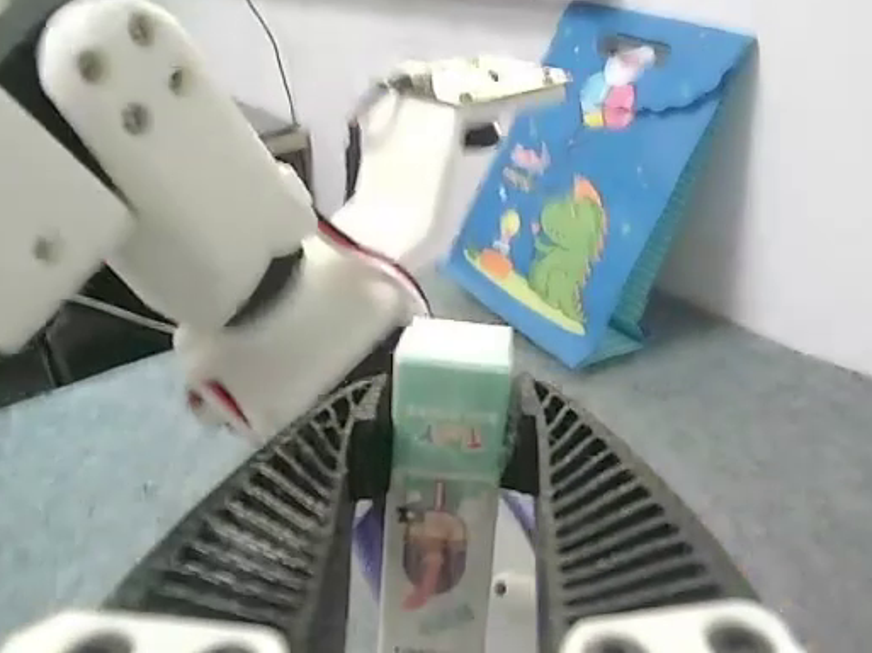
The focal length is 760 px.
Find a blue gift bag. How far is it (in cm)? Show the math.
Position in the image: (561, 244)
Endpoints: (530, 339), (650, 15)
Span in the image = sqrt((650 - 530)^2 + (339 - 15)^2) = 346 px
True span: about 27.0 cm
Distance = focal length * true span / span in the image = 760 * 27.0 / 346 = 59.3 cm
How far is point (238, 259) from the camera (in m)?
0.160
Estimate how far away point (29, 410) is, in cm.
56.5
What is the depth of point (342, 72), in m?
1.065
